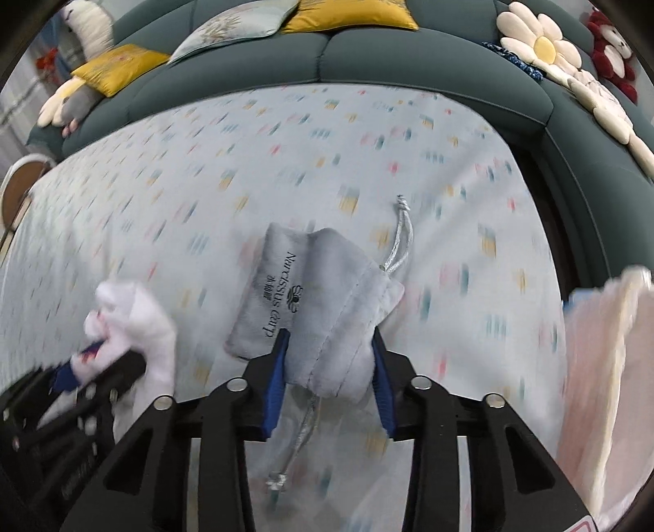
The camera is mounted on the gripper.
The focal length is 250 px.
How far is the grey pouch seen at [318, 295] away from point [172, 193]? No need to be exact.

7 inches.

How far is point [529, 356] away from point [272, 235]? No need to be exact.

7 inches.

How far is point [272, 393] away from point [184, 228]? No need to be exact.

6 inches.

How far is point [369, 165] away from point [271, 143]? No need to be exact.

4 inches.

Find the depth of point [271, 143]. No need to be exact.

8 inches.

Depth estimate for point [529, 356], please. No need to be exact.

4 inches.

